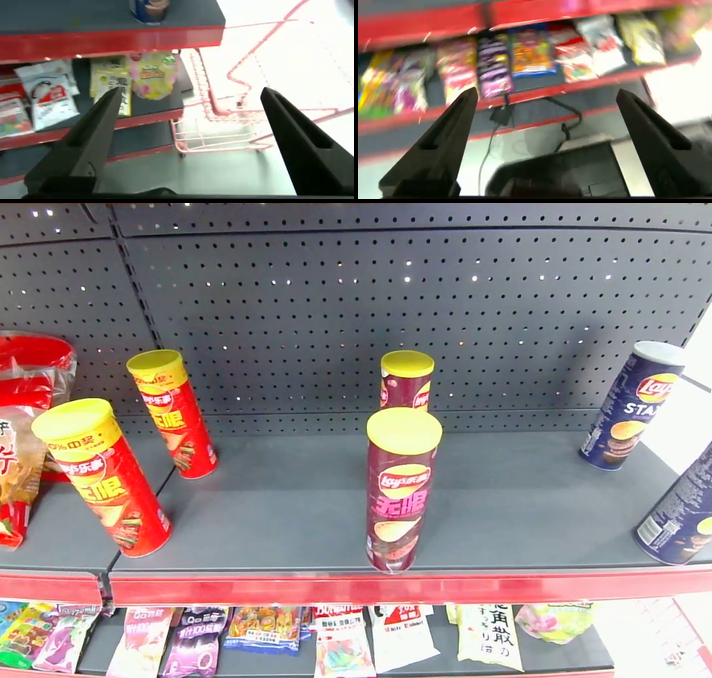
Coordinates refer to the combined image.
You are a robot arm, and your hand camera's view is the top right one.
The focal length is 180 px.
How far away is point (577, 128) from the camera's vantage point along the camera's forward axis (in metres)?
1.115

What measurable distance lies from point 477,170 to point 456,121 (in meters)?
1.070

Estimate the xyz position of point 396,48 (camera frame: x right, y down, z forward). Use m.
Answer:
(-0.500, -0.203, 0.654)

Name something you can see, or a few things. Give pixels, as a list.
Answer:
- black cable [489, 147]

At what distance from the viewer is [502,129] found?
3.314ft

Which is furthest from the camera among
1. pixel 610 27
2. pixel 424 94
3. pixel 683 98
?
pixel 683 98

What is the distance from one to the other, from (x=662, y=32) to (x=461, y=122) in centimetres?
92.3

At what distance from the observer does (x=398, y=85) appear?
0.599m

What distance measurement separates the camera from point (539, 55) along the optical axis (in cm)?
67.1

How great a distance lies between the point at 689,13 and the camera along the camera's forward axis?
63.1 cm

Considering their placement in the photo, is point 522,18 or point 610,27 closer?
point 522,18

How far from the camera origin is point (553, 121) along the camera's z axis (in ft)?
3.430

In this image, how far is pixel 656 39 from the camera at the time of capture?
0.745 meters

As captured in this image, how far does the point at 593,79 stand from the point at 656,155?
64.9cm

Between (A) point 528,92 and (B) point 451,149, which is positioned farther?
(A) point 528,92

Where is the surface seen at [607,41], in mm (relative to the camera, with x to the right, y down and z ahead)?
(281, -242, 695)

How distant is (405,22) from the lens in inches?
10.40

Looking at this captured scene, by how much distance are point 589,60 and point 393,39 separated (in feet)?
1.935
